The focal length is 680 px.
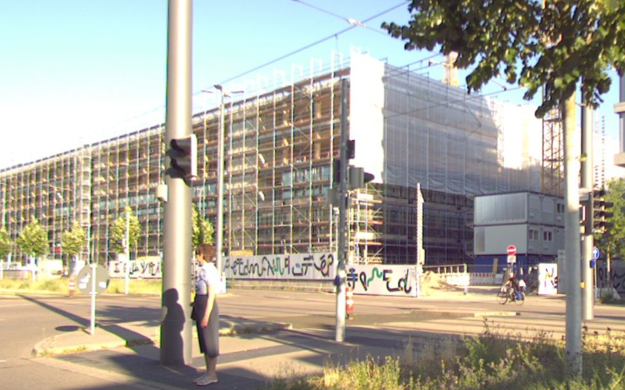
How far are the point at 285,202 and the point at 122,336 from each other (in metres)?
61.2

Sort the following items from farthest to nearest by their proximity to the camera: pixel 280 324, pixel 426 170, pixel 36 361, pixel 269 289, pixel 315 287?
1. pixel 426 170
2. pixel 269 289
3. pixel 315 287
4. pixel 280 324
5. pixel 36 361

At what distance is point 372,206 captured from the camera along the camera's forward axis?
67.7 metres

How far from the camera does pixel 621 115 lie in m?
40.1

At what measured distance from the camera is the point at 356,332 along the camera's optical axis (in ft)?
46.3

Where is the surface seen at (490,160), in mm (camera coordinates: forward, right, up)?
(77705, 20767, 4114)

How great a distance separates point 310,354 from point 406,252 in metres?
58.2

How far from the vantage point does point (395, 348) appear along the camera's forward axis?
10.7 m

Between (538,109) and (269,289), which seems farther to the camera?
(269,289)

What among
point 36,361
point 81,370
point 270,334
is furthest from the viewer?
point 270,334

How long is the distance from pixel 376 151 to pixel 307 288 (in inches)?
708

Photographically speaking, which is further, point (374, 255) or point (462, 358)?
point (374, 255)

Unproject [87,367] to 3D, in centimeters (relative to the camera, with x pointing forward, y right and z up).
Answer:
(1031, -319, -244)

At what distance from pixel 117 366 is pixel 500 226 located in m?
55.2

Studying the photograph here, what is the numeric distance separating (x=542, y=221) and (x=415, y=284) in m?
22.9

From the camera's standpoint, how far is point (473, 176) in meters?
75.7

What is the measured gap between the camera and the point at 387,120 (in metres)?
67.6

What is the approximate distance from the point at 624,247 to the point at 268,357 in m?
31.1

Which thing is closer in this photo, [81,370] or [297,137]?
[81,370]

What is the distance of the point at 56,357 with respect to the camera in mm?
11358

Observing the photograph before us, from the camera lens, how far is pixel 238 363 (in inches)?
394

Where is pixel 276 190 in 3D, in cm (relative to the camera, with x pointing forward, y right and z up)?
(7366, -355, 38)

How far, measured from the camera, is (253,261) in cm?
6213
